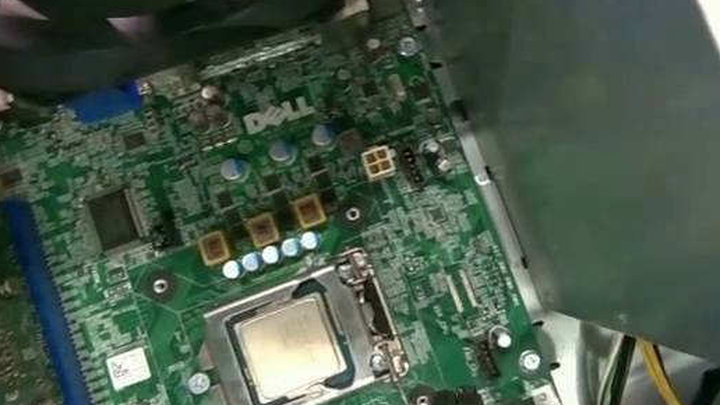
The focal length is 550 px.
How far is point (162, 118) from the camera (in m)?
0.211
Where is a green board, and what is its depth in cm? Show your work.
Position in the image: (427, 238)
Edges: (73, 337), (475, 181)
Size in the image = sqrt((475 - 73)**2 + (337 - 181)**2) = 431 px
Actual size ~ 16.0 cm
Depth = focal length * actual size / size in the image = 550 * 16.0 / 431 = 20.4 cm
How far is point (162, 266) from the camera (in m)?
0.205
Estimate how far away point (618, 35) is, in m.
0.105
